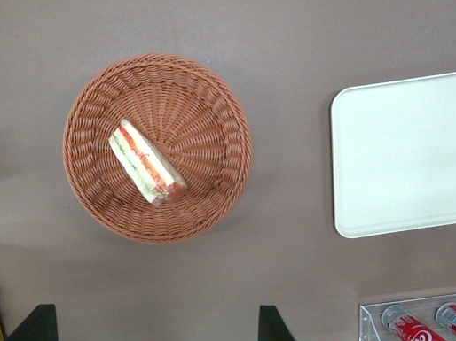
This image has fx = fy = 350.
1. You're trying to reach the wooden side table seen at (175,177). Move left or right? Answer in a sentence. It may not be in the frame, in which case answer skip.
skip
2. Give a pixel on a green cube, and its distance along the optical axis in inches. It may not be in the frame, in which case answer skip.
skip
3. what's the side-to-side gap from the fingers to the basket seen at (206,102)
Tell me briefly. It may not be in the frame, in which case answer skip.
Estimate: 1.8 inches right.
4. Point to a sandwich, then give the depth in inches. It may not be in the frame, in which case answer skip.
(145,163), 19.3 inches
